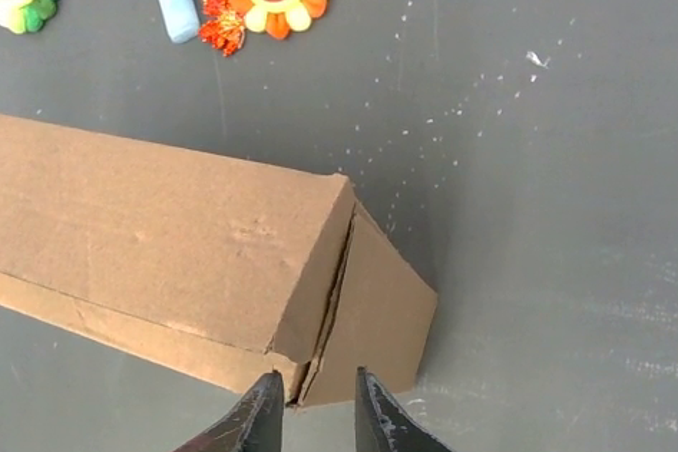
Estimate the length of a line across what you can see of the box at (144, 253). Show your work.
Real size ≈ 6.9 cm
Edge pixels: (127, 350), (164, 146)
Size in pixels = √((164 − 127)² + (350 − 146)²) = 207 px
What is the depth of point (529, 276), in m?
0.316
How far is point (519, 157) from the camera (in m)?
0.316
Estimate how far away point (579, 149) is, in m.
0.304
